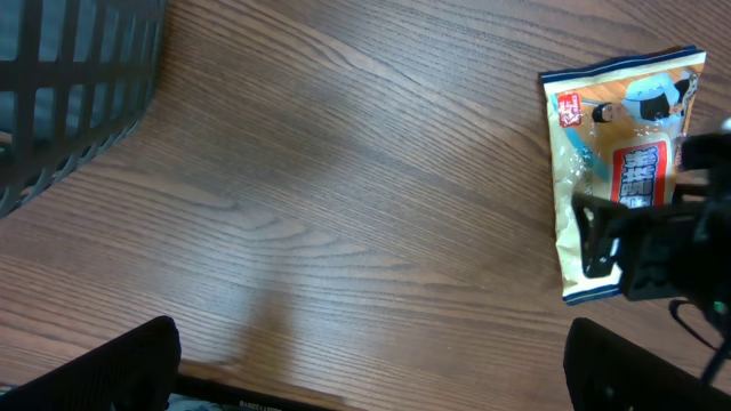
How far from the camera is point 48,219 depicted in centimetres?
31.6

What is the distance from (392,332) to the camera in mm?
401

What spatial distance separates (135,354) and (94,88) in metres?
0.16

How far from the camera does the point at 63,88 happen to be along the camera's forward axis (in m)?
0.15

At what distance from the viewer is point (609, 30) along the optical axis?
0.32m

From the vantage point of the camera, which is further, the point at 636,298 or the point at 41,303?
the point at 41,303

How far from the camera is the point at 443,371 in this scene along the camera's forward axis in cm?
42.9

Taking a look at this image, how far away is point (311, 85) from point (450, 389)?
37.5 centimetres

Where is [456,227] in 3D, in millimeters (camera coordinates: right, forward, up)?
(88, 369, -21)

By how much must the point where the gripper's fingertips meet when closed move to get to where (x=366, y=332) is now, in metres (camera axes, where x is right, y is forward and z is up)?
(0.000, 0.301, -0.101)

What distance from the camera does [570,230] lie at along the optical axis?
381mm

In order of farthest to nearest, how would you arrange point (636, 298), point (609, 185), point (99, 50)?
point (609, 185) > point (636, 298) > point (99, 50)

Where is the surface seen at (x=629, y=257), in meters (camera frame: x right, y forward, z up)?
(0.187, 0.262, -0.036)

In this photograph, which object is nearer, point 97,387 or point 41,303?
point 97,387

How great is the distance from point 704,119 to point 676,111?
3.5cm

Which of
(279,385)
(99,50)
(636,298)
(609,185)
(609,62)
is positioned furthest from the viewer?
(279,385)

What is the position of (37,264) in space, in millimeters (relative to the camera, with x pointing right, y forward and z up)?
(-295, 328, -52)

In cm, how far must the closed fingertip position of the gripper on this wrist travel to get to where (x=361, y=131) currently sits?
25.1

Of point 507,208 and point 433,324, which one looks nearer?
point 507,208

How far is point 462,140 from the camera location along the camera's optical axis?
0.34m

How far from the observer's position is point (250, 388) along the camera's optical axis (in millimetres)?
390

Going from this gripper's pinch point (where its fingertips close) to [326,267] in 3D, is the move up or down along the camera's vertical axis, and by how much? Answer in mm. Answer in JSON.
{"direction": "down", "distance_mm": 26}

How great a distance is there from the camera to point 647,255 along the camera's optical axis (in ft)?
0.83

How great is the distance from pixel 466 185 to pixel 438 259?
3.19 inches

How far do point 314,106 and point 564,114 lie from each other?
0.23 metres

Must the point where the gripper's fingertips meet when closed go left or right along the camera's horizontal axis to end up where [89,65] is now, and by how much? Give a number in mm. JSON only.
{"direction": "left", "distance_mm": 127}

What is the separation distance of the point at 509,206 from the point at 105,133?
0.33 m
